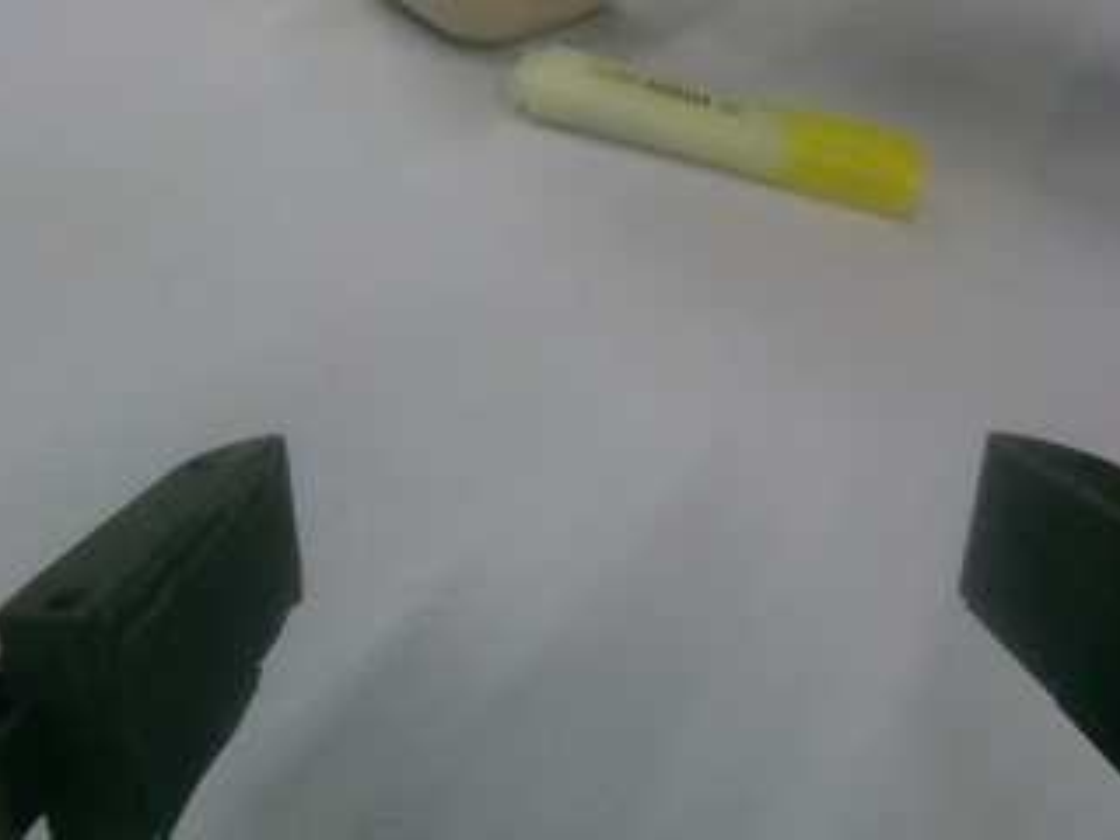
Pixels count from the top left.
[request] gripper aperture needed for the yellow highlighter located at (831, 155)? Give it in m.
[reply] For the yellow highlighter located at (831, 155), the width is 0.019 m.
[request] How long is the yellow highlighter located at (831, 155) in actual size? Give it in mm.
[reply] The length of the yellow highlighter located at (831, 155) is about 119 mm.
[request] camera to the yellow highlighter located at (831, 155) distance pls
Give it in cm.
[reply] The yellow highlighter located at (831, 155) has a depth from the camera of 21.1 cm.
